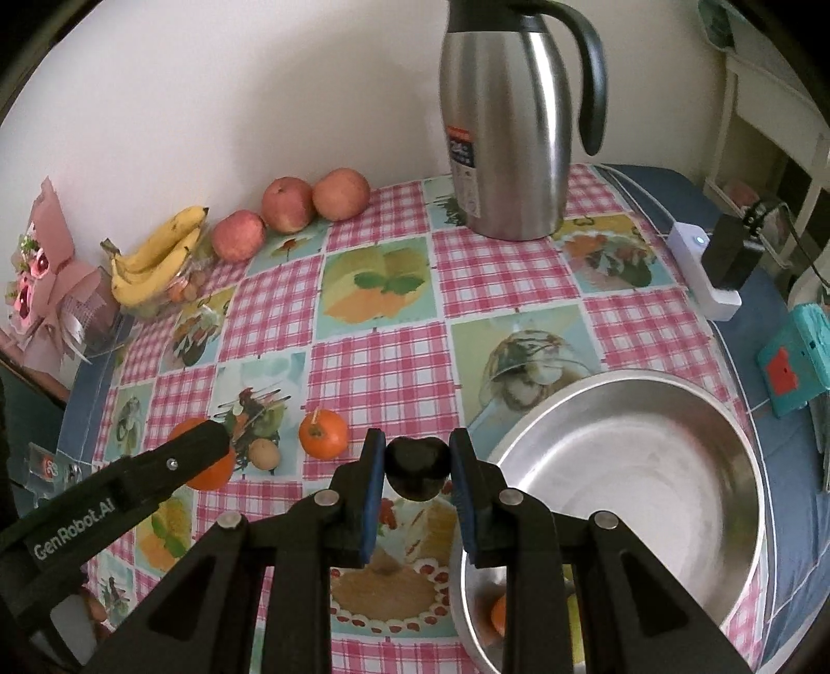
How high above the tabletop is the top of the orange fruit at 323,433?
32 millimetres
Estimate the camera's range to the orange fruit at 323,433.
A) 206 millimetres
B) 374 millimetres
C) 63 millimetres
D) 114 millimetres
A
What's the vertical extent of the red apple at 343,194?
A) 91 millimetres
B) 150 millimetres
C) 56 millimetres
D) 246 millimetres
C
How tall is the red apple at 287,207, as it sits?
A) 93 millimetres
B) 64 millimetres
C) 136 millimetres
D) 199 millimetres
B
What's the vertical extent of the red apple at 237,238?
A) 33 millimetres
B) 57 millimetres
B
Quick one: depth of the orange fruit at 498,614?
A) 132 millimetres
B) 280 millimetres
A
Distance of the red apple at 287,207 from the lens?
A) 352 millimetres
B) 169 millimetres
A
